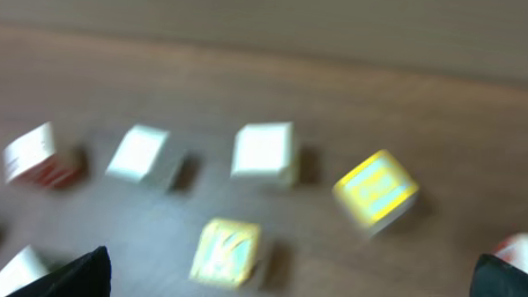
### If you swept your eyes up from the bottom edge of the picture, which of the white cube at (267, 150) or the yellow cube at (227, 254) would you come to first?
the yellow cube

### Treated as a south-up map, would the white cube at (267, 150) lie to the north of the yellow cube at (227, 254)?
no

